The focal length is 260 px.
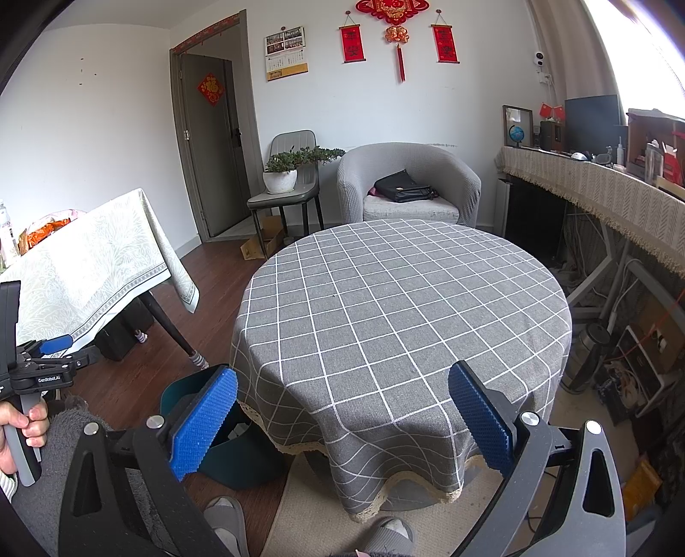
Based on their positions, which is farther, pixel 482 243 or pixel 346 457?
pixel 482 243

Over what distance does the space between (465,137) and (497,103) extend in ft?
1.22

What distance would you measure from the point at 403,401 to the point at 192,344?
1161 mm

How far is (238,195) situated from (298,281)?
278.8cm

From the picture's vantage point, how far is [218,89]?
1977 millimetres

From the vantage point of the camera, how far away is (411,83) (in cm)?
128.4

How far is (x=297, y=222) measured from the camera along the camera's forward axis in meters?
1.99

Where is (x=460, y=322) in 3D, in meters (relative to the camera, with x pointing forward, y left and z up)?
(0.267, -0.131, -0.037)

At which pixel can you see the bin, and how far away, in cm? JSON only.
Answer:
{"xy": [240, 446], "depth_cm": 41.5}

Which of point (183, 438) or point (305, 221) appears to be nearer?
point (183, 438)

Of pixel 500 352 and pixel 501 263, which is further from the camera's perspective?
pixel 501 263

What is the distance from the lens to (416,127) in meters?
1.45

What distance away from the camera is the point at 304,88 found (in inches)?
56.31

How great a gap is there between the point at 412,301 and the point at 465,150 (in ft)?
5.42

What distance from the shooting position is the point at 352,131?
1.55 m

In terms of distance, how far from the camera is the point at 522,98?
3.606ft

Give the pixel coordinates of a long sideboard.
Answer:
(600, 193)

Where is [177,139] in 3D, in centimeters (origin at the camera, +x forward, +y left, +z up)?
(178.9, 151.0, 138.0)

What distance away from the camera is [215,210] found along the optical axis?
242.3 centimetres
